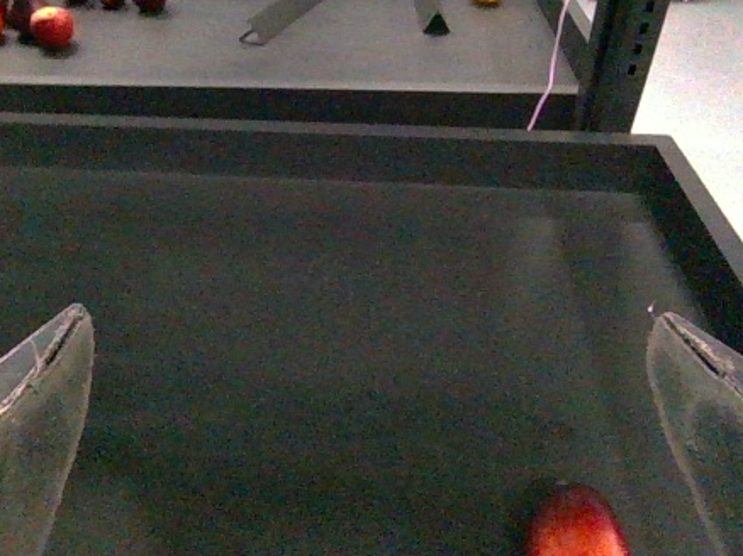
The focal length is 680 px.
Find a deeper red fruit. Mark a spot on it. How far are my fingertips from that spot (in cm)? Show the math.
Where the fingertips would meet: pixel (367, 334), depth ≈ 10.0 cm
Deeper red fruit: pixel (575, 538), depth ≈ 42.7 cm
Forward = object depth − fingertip depth = 42.7 − 10.0 = 32.7 cm
Right of the fingertips ≈ 15.9 cm
Down from the fingertips ≈ 20.5 cm
Total distance = √(forward² + right² + down²) = √(32.7² + 15.9² + 20.5²) = 41.7 cm
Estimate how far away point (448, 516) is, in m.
0.479
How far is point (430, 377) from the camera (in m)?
0.592
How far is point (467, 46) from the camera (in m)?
1.171
